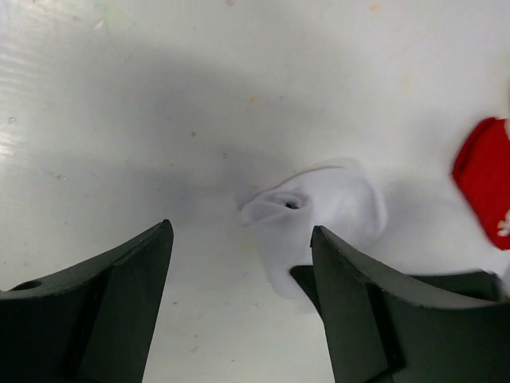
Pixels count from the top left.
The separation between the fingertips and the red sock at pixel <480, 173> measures 13 in.
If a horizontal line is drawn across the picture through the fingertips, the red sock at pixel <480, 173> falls above it.
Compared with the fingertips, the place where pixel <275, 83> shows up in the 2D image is higher.
